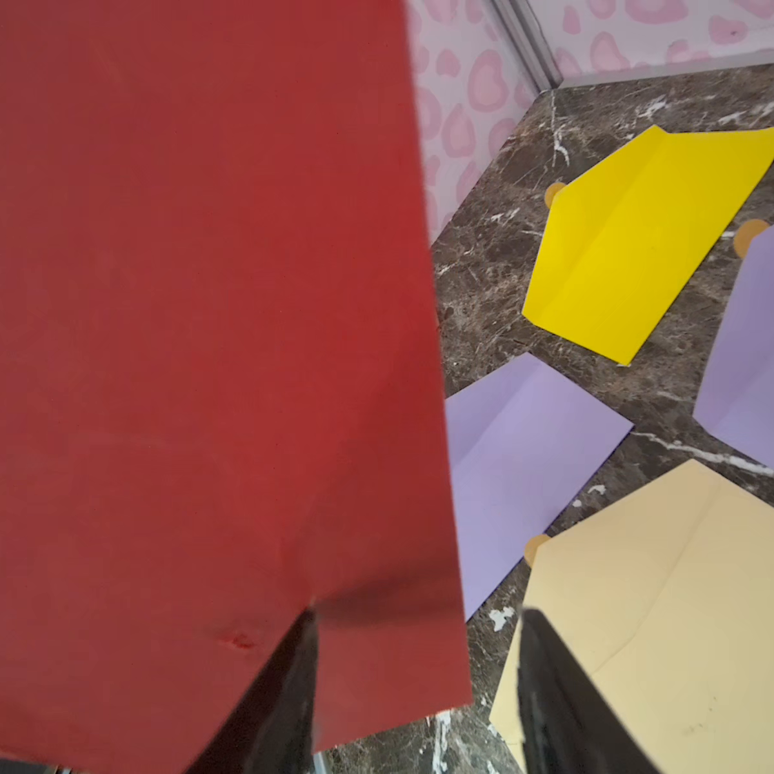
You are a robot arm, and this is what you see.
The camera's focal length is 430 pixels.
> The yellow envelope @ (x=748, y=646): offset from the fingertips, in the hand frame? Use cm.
18 to the right, then 14 down, then 9 forward
